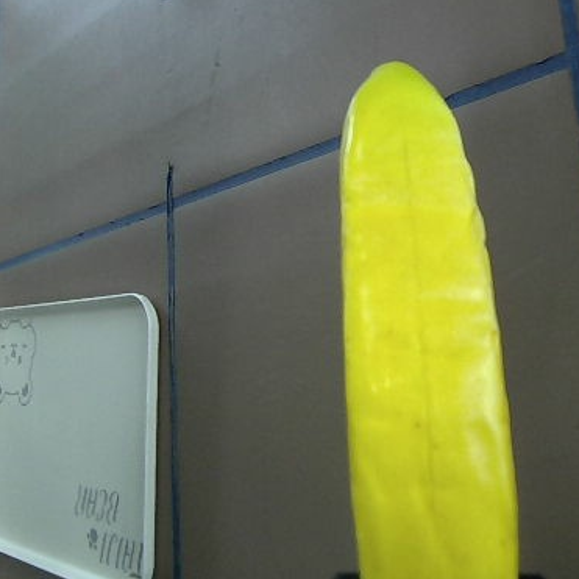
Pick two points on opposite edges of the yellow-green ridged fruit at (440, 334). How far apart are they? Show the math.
Real size ≈ 2.6 cm
Endpoints: (345, 339), (498, 331)
Apparent size = √((498 - 345)² + (339 - 331)²) = 153 px
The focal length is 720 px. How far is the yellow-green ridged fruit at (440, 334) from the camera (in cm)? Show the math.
Distance = focal length × real size / apparent size = 720 × 2.6 / 153 = 12.2 cm
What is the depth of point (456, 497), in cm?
11.2
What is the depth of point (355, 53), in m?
0.524
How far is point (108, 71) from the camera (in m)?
0.761
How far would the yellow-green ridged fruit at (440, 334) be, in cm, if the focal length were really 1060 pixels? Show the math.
Distance = focal length × real size / apparent size = 1060 × 2.6 / 153 = 18.0 cm
